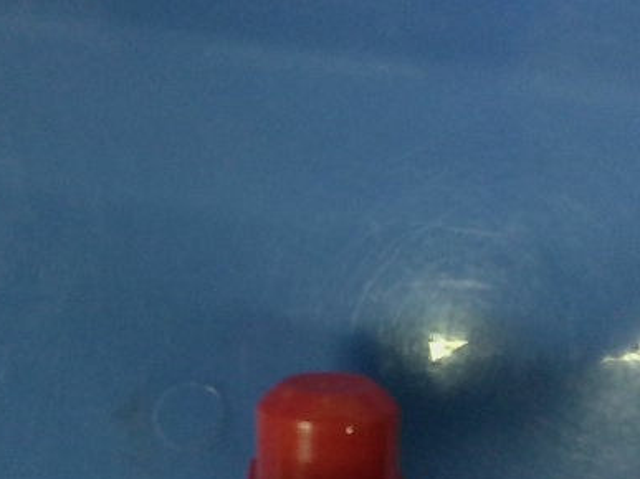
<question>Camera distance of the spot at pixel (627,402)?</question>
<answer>18.5 cm from the camera.</answer>
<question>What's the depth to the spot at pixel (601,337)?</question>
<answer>Depth: 18.2 cm.</answer>
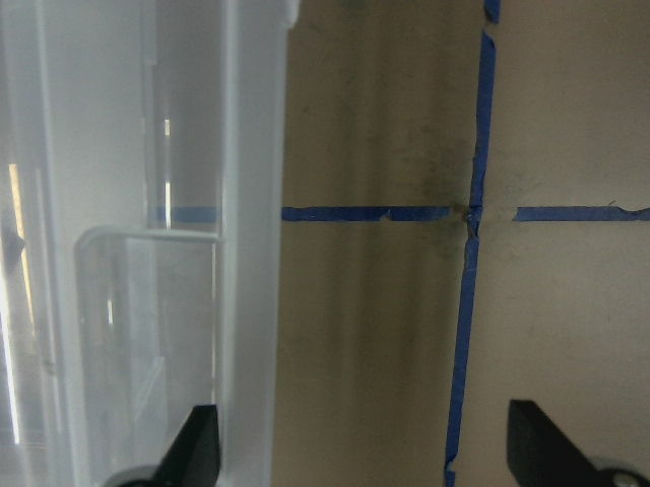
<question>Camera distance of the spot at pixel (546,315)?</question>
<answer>34.0 cm from the camera.</answer>
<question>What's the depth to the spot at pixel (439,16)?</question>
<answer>Depth: 28.6 cm.</answer>
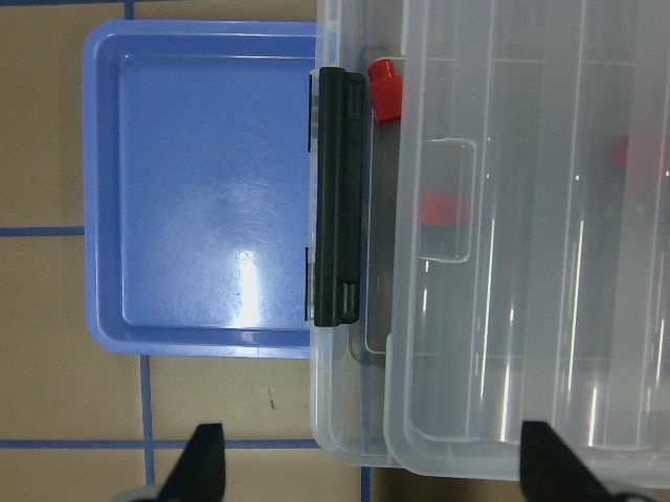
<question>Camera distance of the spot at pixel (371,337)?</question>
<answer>50.9 cm from the camera.</answer>
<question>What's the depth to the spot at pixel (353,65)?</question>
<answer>Depth: 34.6 cm.</answer>
